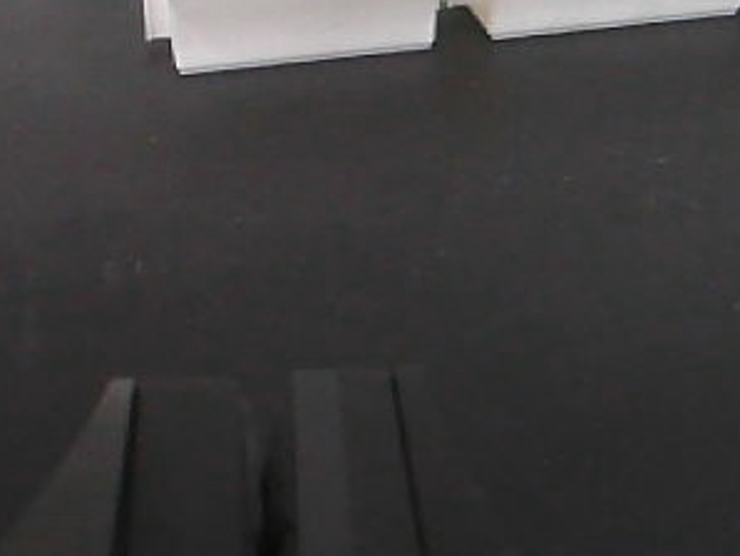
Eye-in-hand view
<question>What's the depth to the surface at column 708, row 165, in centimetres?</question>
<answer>51.2 centimetres.</answer>
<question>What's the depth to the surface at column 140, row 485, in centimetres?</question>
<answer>9.8 centimetres.</answer>
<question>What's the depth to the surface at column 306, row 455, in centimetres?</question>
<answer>10.0 centimetres.</answer>
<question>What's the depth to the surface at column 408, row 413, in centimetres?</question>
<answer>10.7 centimetres.</answer>
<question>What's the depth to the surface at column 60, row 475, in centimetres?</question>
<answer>9.8 centimetres.</answer>
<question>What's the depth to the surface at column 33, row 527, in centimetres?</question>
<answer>9.1 centimetres.</answer>
